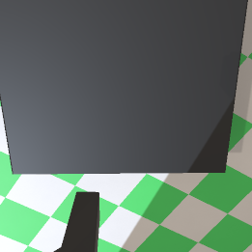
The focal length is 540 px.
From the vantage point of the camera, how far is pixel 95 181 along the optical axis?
13.15 inches

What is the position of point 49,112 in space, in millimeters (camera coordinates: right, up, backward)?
(-38, 7, -272)

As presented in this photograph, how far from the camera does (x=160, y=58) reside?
0.255 meters

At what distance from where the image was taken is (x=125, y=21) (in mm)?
244

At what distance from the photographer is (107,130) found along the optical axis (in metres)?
0.279

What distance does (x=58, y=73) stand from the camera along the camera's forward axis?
0.259 meters

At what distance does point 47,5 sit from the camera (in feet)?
0.785

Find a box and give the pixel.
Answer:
[116, 23]

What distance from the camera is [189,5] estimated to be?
9.41 inches

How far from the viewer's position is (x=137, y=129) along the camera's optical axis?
0.915 feet

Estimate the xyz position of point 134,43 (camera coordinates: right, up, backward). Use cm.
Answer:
(0.4, 3.9, -25.0)
